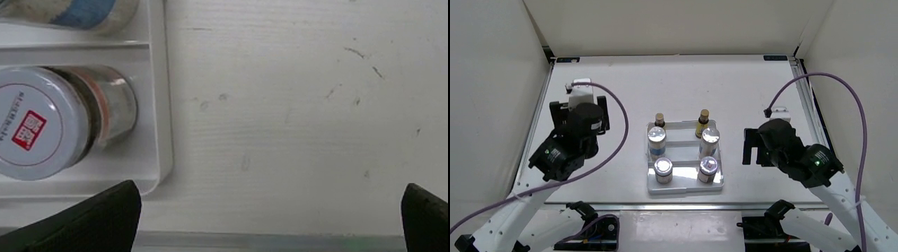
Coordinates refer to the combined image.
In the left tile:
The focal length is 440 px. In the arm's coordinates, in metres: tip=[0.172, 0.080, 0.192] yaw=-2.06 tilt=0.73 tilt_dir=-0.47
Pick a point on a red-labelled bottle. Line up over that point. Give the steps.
Red-labelled bottle: at (40, 118)
Going straight down, the gripper lands at: (284, 127)
Error right in the image ≈ -0.127 m
Error up in the image ≈ 0.016 m
Image right, in the arm's axes = (cos(yaw), sin(yaw)) = (cos(-2.06), sin(-2.06)) = (-0.470, -0.883)
Image up, in the arm's axes = (-sin(yaw), cos(yaw)) = (0.883, -0.470)
Move = error right × image right + error up × image up = -0.127 × (-0.470, -0.883) + 0.016 × (0.883, -0.470) = (0.074, 0.105) m
New position = tip + move = (0.172, 0.080) + (0.074, 0.105) = (0.246, 0.185) m
Distance to move = √(0.074² + 0.105²) = 0.128 m
Already lined up (within 0.02 m)? 0.128 ≥ 0.02, so no
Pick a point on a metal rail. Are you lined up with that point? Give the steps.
Metal rail: at (378, 251)
Going straight down, the gripper lands at: (284, 127)
Error right in the image ≈ 0.077 m
Error up in the image ≈ -0.100 m
Image right, in the arm's axes = (cos(yaw), sin(yaw)) = (cos(-2.06), sin(-2.06)) = (-0.470, -0.883)
Image up, in the arm's axes = (-sin(yaw), cos(yaw)) = (0.883, -0.470)
Move = error right × image right + error up × image up = 0.077 × (-0.470, -0.883) + (-0.100) × (0.883, -0.470) = (-0.124, -0.021) m
New position = tip + move = (0.172, 0.080) + (-0.124, -0.021) = (0.048, 0.059) m
Distance to move = √((-0.124)² + (-0.021)²) = 0.126 m
Lined up (within 0.02 m)? 0.126 ≥ 0.02, so no
